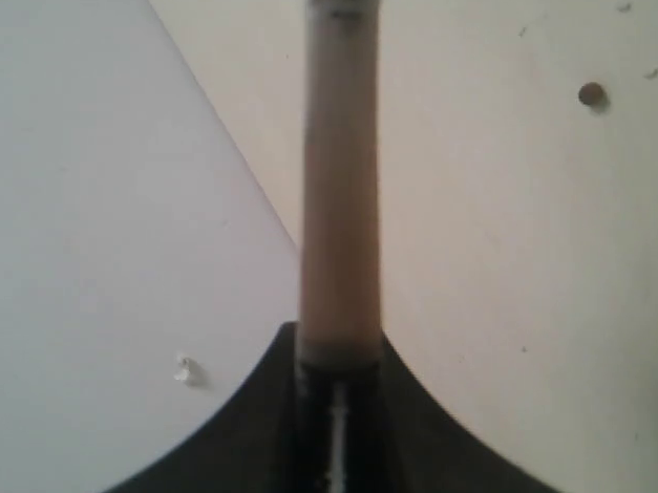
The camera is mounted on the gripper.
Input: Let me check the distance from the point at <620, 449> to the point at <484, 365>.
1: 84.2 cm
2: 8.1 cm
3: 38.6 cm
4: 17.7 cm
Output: 2
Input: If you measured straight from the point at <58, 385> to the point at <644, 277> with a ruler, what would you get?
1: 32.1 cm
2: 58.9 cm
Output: 1
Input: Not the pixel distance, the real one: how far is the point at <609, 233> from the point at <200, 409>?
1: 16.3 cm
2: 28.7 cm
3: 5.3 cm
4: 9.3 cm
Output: 2
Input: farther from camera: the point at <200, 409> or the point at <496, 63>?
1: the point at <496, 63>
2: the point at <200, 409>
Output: 2
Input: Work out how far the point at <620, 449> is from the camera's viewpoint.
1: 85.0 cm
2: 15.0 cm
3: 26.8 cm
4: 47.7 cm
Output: 3
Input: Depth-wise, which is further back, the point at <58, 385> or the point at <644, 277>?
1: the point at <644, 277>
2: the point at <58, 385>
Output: 2
